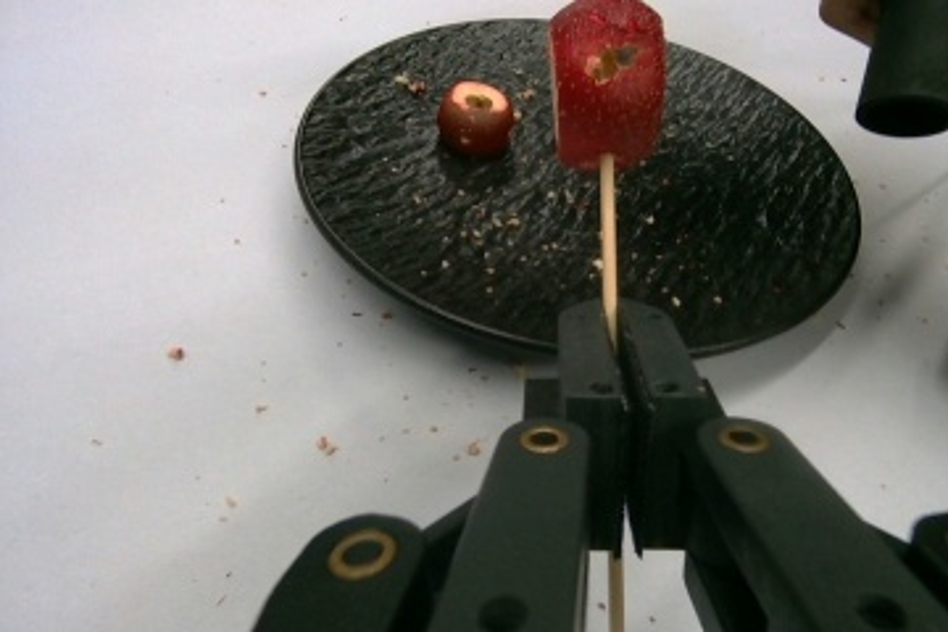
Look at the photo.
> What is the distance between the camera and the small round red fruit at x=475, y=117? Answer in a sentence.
It's about 21.5 centimetres away.
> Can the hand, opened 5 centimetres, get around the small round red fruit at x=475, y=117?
Yep.
